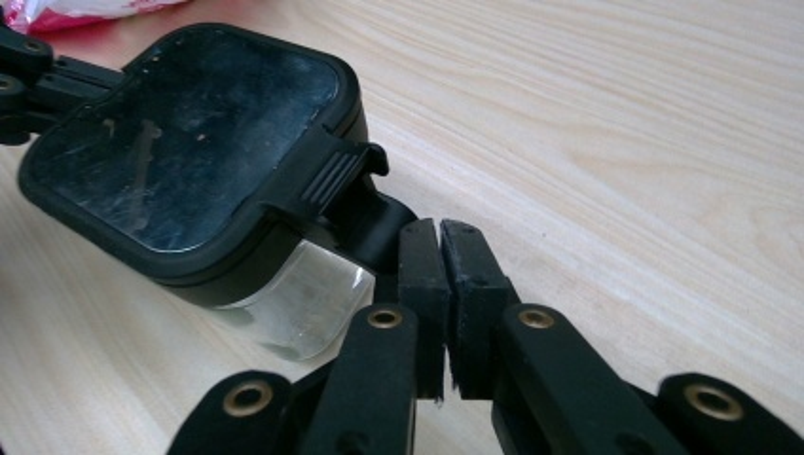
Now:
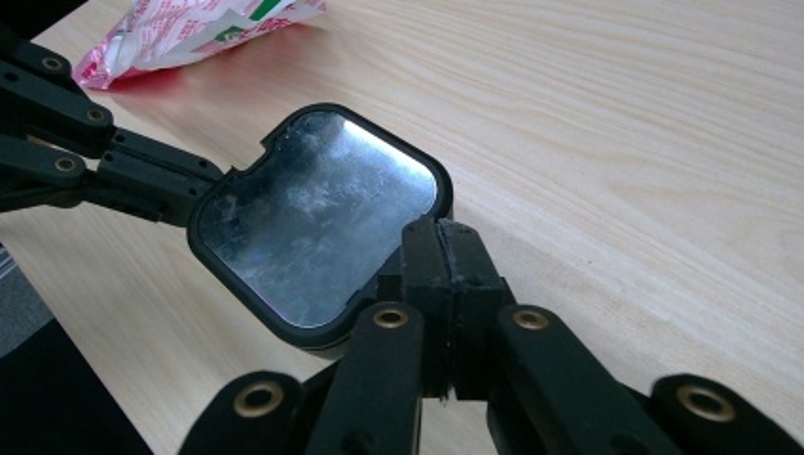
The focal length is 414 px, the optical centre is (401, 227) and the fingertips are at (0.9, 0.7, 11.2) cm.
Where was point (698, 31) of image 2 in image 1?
[669, 7]
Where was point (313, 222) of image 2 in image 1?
[188, 137]
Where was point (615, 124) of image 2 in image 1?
[578, 93]
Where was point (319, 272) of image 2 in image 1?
[195, 187]
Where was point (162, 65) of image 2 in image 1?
[83, 9]
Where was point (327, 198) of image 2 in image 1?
[205, 109]
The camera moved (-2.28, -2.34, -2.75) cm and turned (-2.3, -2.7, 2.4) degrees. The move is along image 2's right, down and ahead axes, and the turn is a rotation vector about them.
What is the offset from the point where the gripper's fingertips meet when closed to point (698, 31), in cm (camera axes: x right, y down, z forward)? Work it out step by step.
Match in image 1: (669, 7)
Lens distortion: small
With the camera's turn undone = (669, 7) rotated by (2.3, 2.7, -2.4) degrees = (694, -35)
Parallax in y = -35 - 31 = -66 px
Pixels from centre = -35 - 227 = -262 px
Depth = (focal length * move down - pixels from centre * move ahead) / parallax = (414 * (-2.34) - (-262) * (-2.75)) / (-66) = (-968.76 - 720.5) / (-66) = -1689.26 / (-66) = 25.6 cm
Right of the camera ~ 18.6 cm
Down from the camera ~ -12.3 cm
From the fingertips = (right, down, depth) - fingertips = (18.6, -12.3, 25.6) - (0.9, 0.7, 11.2) = (17.7, -13.0, 14.4) cm
Between the fingers? no
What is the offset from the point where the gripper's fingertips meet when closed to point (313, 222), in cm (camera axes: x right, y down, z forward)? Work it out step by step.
Match in image 1: (188, 137)
Lens distortion: small
With the camera's turn undone = (188, 137) rotated by (2.3, 2.7, -2.4) degrees = (206, 130)
Parallax in x = 206 - 313 = -107 px
Pixels from centre = 206 - 401 = -195 px
Depth = (focal length * move right - pixels from centre * move ahead) / parallax = (414 * (-2.28) - (-195) * (-2.75)) / (-107) = (-943.92 - 536.25) / (-107) = -1480.17 / (-107) = 13.8 cm
Right of the camera = (x - centre x) * depth / focal length = (313 - 401) * 13.8 / 414 = -2.9 cm
Down from the camera = (y - centre y) * depth / focal length = (222 - 227) * 13.8 / 414 = -0.2 cm
From the fingertips = (right, down, depth) - fingertips = (-2.9, -0.2, 13.8) - (0.9, 0.7, 11.2) = (-3.8, -0.9, 2.6) cm
Between the fingers? no
